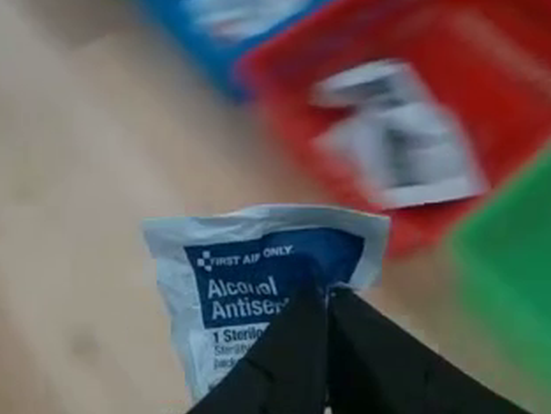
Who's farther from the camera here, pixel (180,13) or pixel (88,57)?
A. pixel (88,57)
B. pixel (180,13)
A.
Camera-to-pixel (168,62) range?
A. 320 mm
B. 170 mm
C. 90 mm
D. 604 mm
A.
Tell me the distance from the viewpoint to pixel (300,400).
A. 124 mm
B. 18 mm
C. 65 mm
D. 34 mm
C.
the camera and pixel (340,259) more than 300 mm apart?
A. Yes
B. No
B.
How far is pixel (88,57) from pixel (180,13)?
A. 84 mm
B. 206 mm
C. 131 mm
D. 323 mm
A.
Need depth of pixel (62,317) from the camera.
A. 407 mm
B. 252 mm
B.
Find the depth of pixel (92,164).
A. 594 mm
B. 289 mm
B.
